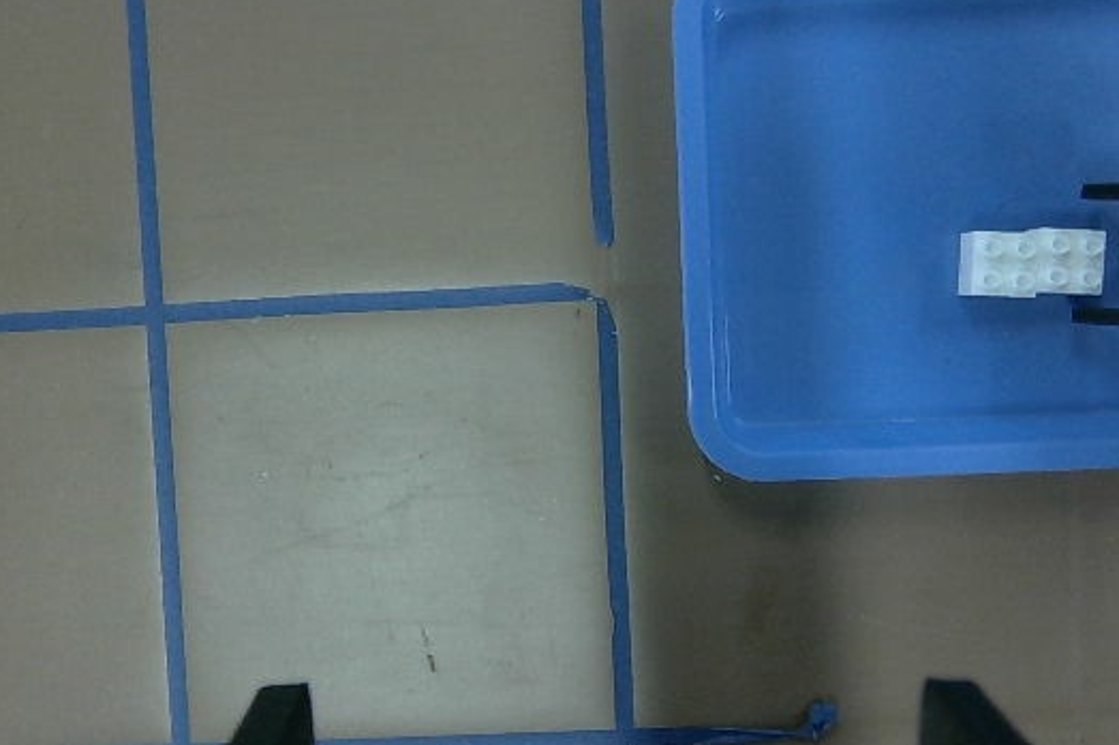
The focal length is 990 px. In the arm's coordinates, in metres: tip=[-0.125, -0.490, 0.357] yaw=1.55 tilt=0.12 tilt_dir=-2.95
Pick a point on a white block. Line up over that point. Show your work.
White block: at (1032, 262)
Spot straight below the gripper: (592, 446)
Offset right in the picture ≈ 0.219 m
Offset up in the picture ≈ 0.092 m
Picture right, in the arm's axes = (cos(yaw), sin(yaw)) = (cos(1.55), sin(1.55)) = (0.021, 1.000)
Picture up, in the arm's axes = (-sin(yaw), cos(yaw)) = (-1.000, 0.021)
Move = offset right * picture right + offset up * picture up = 0.219 * (0.021, 1.000) + 0.092 * (-1.000, 0.021) = (-0.087, 0.221) m
Target = tip + move = (-0.125, -0.490) + (-0.087, 0.221) = (-0.212, -0.269) m
Length of the move = sqrt((-0.087)^2 + 0.221^2) = 0.238 m
Lined up to begin with (within 0.02 m)? 0.238 >= 0.02, so no
